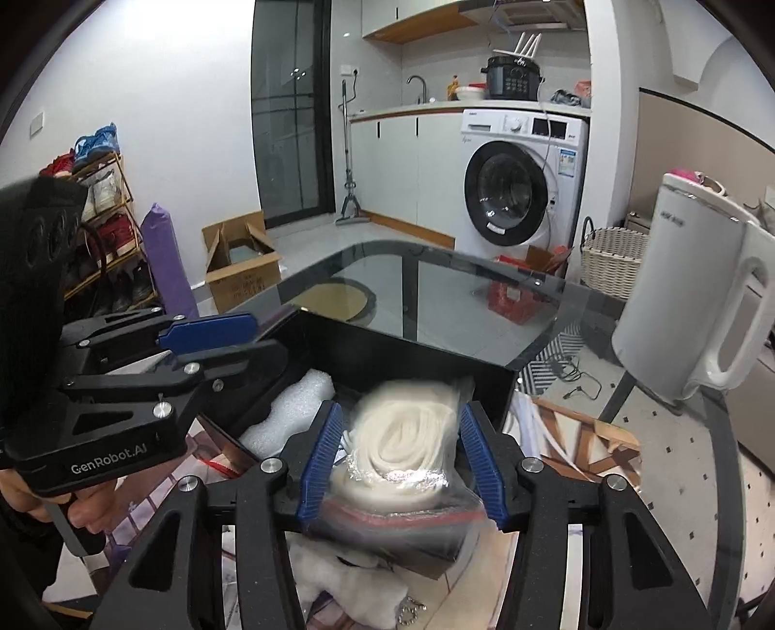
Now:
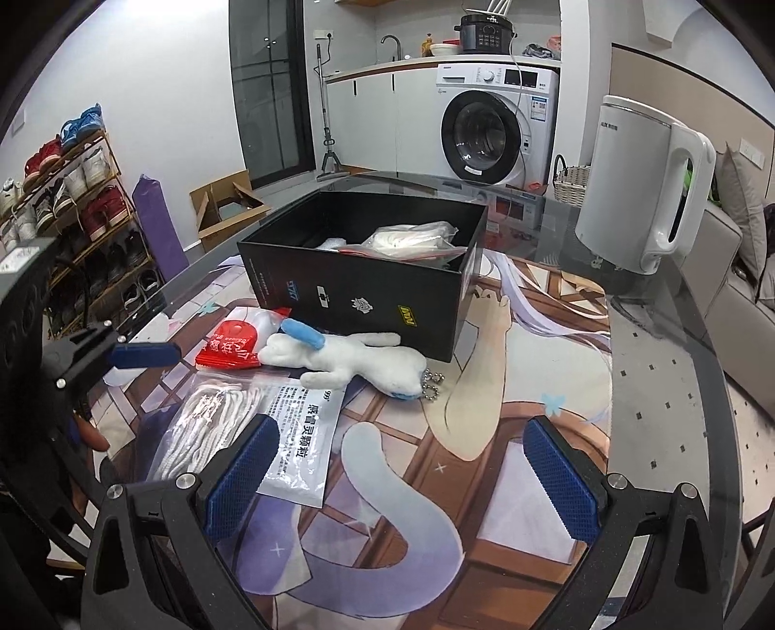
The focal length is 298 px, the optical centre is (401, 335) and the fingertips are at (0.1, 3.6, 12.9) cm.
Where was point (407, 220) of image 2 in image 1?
[413, 369]
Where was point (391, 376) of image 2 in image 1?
[362, 612]
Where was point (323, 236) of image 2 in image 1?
[303, 365]
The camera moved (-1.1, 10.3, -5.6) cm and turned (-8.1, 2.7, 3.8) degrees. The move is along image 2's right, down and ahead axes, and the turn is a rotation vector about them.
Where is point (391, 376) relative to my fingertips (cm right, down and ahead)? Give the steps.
Match in image 1: (362, 612)
Lens distortion: too large to triangulate
Depth ≈ 17.7 cm
Right of the camera = (x - centre x) * depth / focal length = (391 - 401) * 17.7 / 298 = -0.6 cm
Down from the camera = (y - centre y) * depth / focal length = (376 - 335) * 17.7 / 298 = 2.4 cm
Offset = (right, down, depth) - fingertips = (-0.6, 2.4, 17.7) - (0.1, 3.6, 12.9) = (-0.7, -1.2, 4.8) cm
Is that point where the fingertips would close? no
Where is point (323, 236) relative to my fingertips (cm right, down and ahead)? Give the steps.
Match in image 1: (303, 365)
Lens distortion: too large to triangulate
Depth ≈ 29.8 cm
Right of the camera ≈ -8.3 cm
Down from the camera ≈ -10.6 cm
Offset = (right, down, depth) - fingertips = (-8.3, -10.6, 29.8) - (0.1, 3.6, 12.9) = (-8.4, -14.2, 16.9) cm
Is that point where the fingertips would close? no
